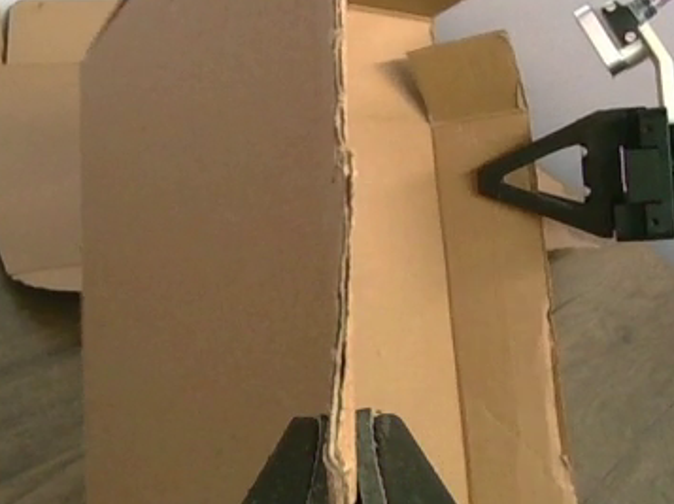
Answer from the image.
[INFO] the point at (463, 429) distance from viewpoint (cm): 42
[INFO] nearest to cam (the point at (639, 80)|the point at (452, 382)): point at (452, 382)
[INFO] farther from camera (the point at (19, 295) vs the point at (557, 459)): point at (19, 295)
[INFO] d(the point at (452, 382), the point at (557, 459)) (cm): 7
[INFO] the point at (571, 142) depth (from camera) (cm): 39
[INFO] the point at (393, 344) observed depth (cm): 39
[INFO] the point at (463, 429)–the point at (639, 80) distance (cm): 55
